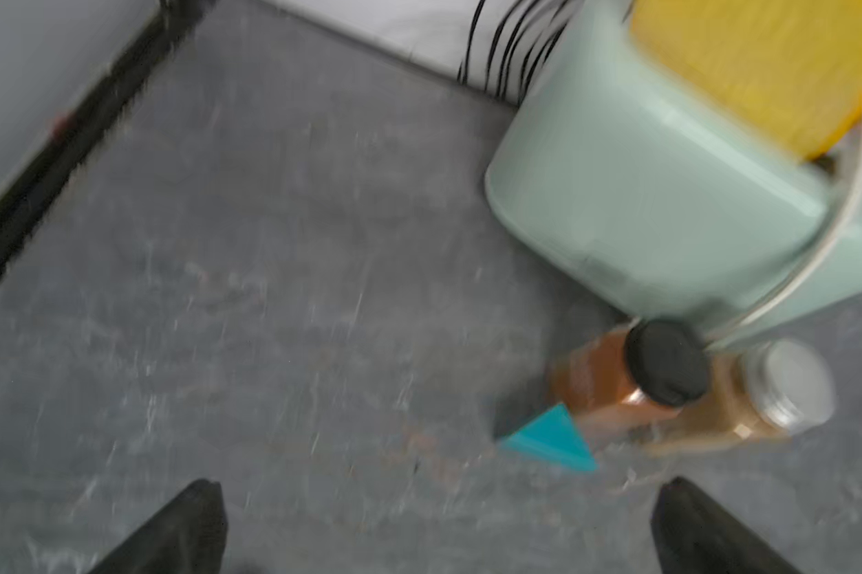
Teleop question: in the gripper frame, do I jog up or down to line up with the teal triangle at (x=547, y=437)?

down

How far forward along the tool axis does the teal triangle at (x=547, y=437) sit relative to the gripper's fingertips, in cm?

about 13.6 cm

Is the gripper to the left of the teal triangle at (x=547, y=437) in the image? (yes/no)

yes

